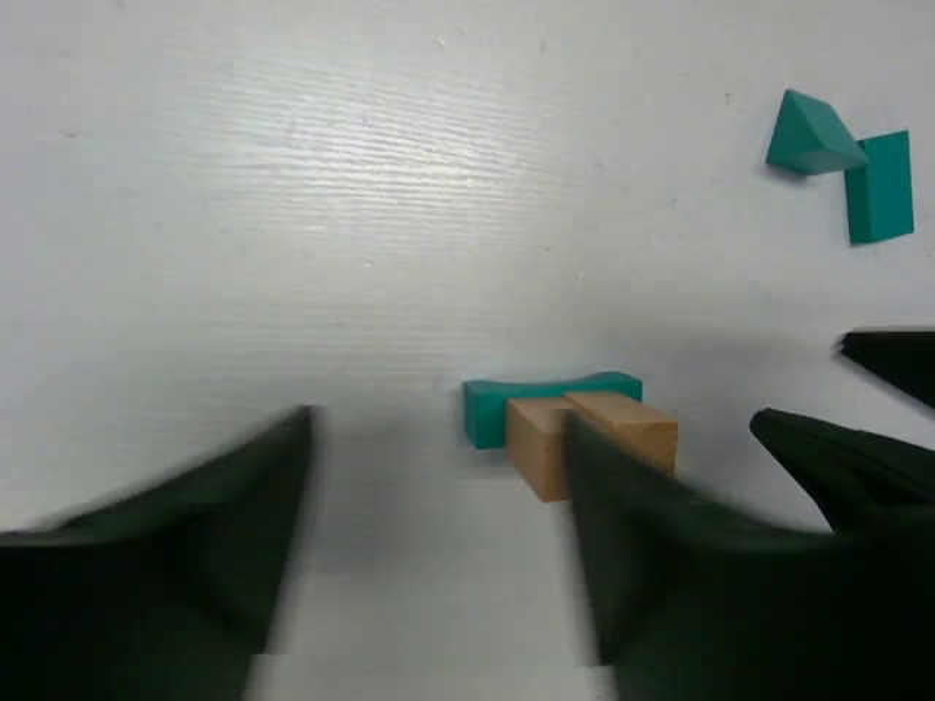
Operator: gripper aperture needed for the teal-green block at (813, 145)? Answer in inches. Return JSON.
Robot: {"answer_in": 1.6}
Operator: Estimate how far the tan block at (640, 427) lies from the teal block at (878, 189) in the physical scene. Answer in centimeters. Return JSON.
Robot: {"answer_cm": 18.8}
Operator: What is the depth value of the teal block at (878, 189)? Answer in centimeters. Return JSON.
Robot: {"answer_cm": 27.0}
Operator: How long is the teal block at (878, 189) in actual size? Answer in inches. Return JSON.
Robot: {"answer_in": 1.9}
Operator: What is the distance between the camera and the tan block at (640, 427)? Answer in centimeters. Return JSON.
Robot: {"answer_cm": 19.6}
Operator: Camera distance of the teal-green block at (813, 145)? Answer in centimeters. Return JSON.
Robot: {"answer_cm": 24.5}
